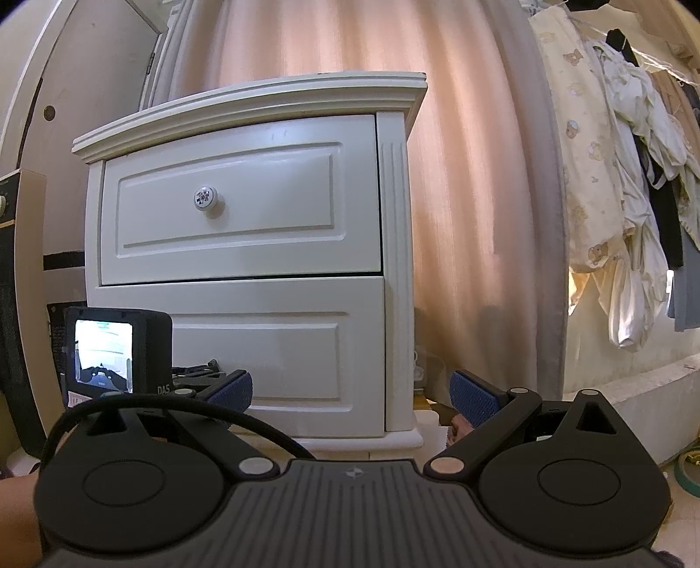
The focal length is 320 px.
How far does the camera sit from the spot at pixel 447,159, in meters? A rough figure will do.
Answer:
0.83 m or so.
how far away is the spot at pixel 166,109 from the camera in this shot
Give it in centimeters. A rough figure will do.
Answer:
It's about 32 cm away.
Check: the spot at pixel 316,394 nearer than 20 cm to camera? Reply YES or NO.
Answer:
NO.
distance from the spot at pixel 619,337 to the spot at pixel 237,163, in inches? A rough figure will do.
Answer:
roughly 45 in
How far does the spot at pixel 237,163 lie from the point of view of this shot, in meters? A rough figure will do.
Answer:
The depth is 0.36 m.
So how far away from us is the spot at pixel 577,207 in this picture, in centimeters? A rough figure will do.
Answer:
About 70 cm.
